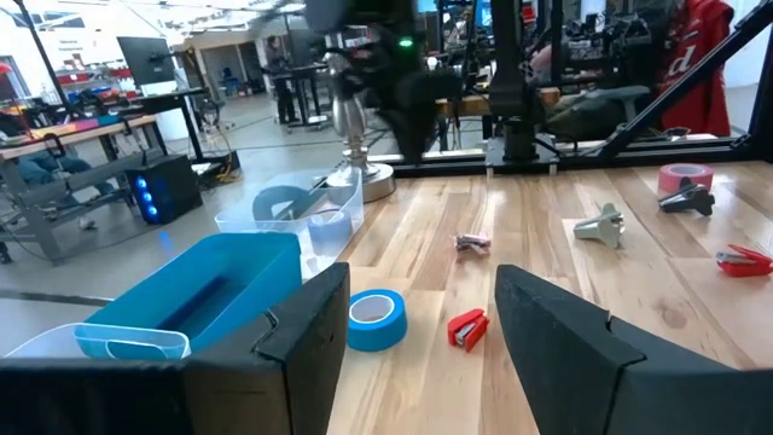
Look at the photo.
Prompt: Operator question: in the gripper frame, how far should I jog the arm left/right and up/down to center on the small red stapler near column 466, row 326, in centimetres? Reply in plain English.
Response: To line the gripper up with the small red stapler near column 466, row 326 in its own frame, it should move 5.8 cm right and 15.2 cm down.

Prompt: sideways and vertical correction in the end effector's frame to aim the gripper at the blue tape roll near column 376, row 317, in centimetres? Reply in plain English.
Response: To line the gripper up with the blue tape roll near column 376, row 317 in its own frame, it should move 2.4 cm left and 15.7 cm down.

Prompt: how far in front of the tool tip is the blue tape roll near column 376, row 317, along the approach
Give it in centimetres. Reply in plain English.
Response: Measured along the approach axis, the fingertips are short of the blue tape roll near column 376, row 317 by 22.2 cm.

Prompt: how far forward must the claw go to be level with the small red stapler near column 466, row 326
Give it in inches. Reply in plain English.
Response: Ignoring sideways offset, the small red stapler near column 466, row 326 is ahead of the fingertips along the gripper's axis by 7.9 in.

